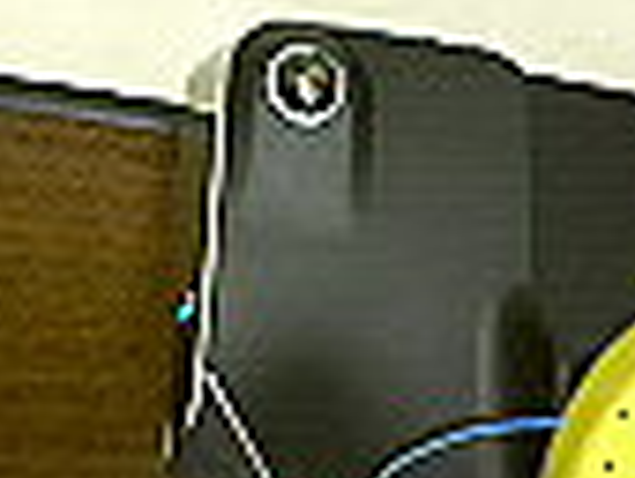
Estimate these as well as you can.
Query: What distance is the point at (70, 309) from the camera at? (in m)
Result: Maybe 0.682 meters.
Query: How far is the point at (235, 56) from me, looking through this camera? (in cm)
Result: 45.7 centimeters.
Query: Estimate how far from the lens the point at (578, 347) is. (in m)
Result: Looks like 0.470 meters.
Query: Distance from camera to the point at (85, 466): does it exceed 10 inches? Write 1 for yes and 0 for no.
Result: 1
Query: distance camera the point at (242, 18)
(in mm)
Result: Looks like 757 millimeters.
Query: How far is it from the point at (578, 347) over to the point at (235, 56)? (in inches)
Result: About 12.3 inches.
